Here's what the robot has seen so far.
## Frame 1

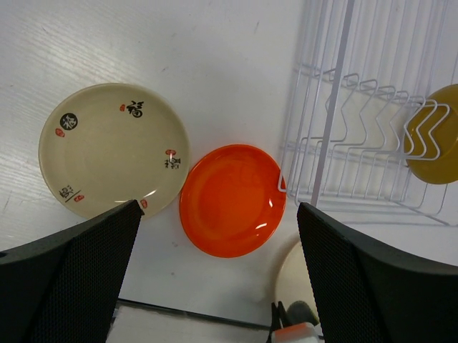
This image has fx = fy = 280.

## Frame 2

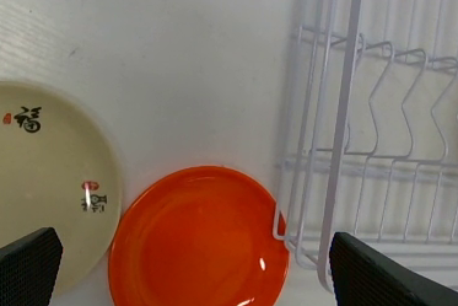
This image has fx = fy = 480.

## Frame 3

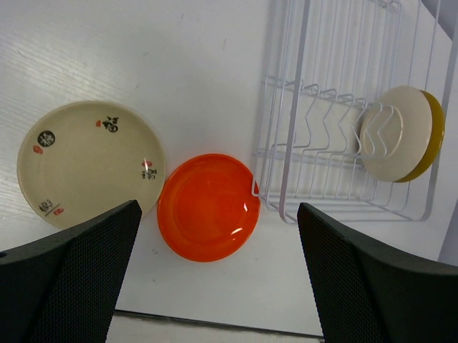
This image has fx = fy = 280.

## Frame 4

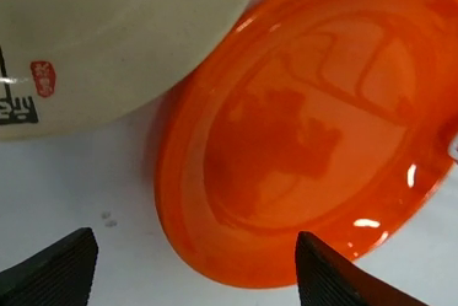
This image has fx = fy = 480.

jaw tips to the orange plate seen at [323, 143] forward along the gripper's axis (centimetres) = 6.0
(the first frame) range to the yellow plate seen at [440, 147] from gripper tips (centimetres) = 40.7
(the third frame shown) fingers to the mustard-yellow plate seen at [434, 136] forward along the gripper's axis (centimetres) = 20.4
